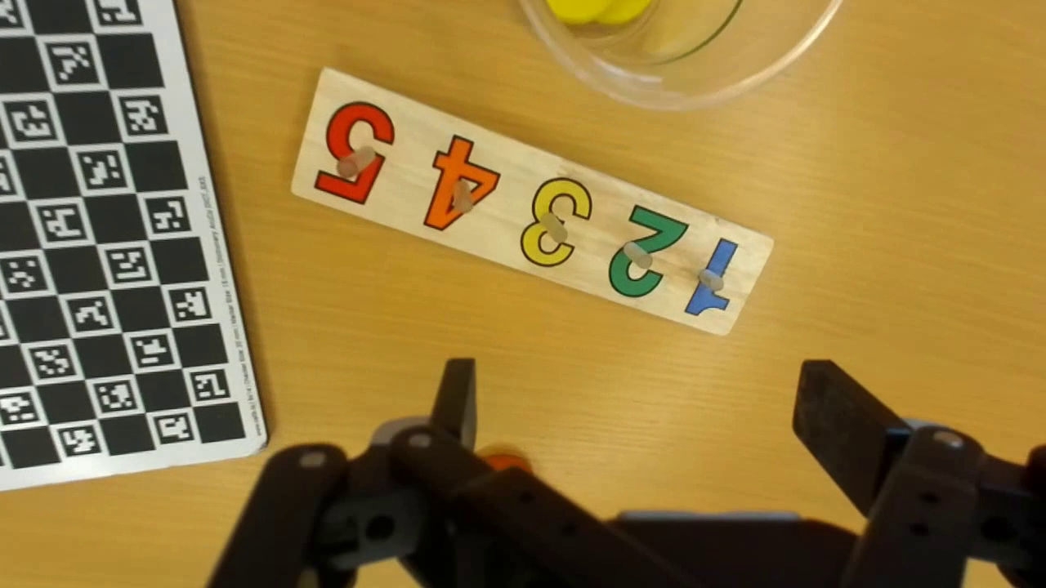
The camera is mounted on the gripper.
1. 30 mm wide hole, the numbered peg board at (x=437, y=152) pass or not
no
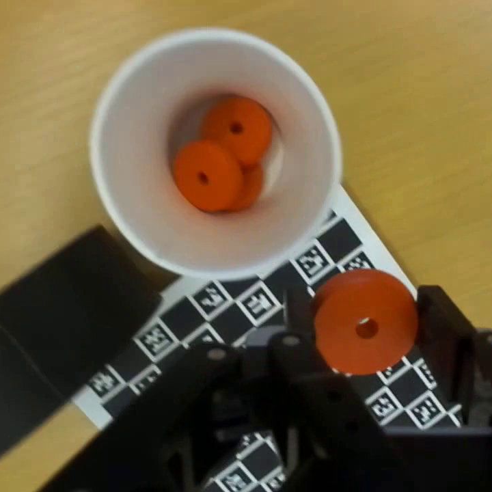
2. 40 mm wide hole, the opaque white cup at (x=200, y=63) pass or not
no
